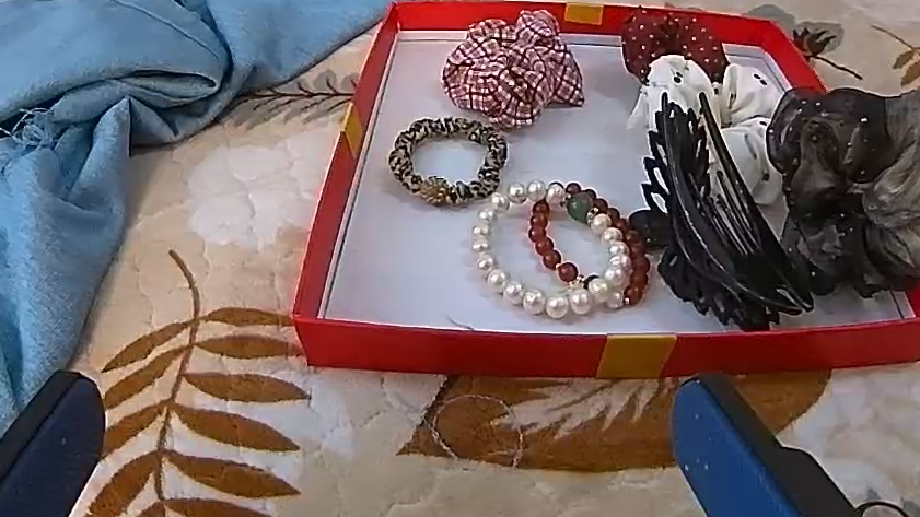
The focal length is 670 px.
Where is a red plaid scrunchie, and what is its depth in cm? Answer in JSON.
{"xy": [508, 66], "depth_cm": 33.8}
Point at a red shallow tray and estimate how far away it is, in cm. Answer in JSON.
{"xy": [605, 354], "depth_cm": 22.0}
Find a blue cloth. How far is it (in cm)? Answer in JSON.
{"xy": [91, 107], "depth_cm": 34.2}
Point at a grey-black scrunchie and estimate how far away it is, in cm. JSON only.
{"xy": [868, 184], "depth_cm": 20.7}
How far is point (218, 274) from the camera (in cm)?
29.2
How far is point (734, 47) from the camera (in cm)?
40.0
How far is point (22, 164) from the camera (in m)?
0.297
